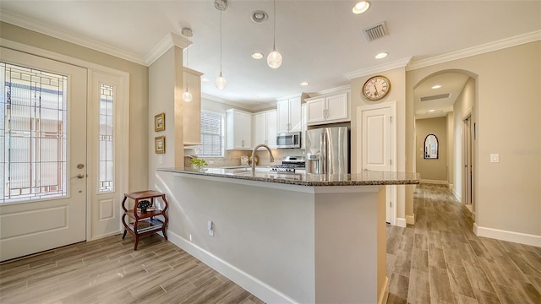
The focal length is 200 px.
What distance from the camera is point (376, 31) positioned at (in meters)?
2.38

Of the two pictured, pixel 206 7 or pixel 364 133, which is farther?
pixel 364 133

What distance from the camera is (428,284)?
1.79 m

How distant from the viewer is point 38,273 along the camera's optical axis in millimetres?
1956

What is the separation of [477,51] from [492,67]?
0.97 ft

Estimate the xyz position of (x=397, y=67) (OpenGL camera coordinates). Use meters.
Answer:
(2.03, 1.34, -3.18)

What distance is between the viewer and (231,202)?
186 cm

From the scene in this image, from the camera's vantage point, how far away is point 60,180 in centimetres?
250

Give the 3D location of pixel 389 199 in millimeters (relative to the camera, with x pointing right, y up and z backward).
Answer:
(1994, -802, -3354)

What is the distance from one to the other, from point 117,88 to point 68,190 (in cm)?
151

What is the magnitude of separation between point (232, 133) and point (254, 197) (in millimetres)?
3752

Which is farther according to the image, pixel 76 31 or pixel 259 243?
pixel 76 31

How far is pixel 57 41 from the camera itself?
2473 millimetres

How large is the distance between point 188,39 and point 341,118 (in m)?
2.96

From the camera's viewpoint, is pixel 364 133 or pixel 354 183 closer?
pixel 354 183

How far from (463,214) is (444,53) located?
3.02 meters

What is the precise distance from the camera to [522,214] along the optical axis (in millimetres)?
2570

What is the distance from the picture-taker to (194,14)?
2.13 metres

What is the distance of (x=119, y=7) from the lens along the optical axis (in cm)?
204

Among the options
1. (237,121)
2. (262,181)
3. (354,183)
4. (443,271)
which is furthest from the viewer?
(237,121)

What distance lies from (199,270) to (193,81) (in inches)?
99.4

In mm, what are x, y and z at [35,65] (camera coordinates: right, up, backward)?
(-2746, 1014, -2338)

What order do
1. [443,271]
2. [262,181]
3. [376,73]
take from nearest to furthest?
[262,181] → [443,271] → [376,73]
